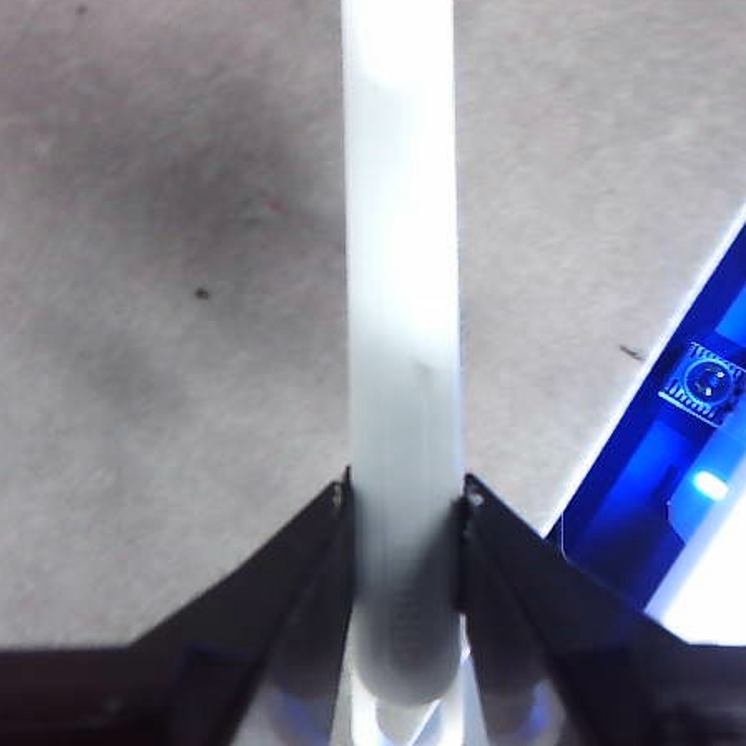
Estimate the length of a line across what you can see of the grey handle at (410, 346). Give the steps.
True size ~ 1.7 cm
Edge pixels: (347, 347), (458, 346)
Apparent size = sqrt((458 - 347)**2 + (347 - 346)**2) = 111 px
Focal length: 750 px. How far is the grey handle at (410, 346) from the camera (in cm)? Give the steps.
Distance = focal length * true size / apparent size = 750 * 1.7 / 111 = 11.5 cm
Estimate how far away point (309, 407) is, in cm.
27.6
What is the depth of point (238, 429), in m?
0.278
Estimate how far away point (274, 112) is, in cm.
28.1
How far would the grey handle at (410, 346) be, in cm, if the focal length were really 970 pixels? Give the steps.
Distance = focal length * true size / apparent size = 970 * 1.7 / 111 = 14.9 cm
